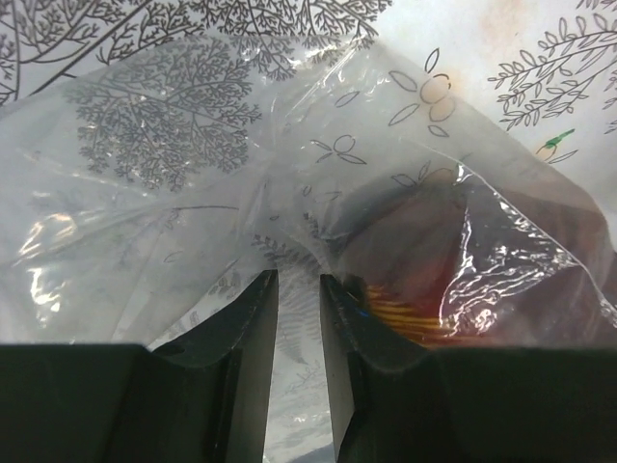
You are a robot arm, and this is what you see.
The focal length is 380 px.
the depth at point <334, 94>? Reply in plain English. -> I'd say 0.108 metres.
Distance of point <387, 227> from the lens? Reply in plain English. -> The camera is 0.143 metres from point <387, 227>.
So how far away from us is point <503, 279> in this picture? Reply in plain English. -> 0.130 metres, roughly.
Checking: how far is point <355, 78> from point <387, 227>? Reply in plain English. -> I get 0.058 metres.
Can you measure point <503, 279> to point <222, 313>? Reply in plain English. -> I get 0.096 metres.
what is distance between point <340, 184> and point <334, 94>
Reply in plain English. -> Straight line: 0.033 metres.
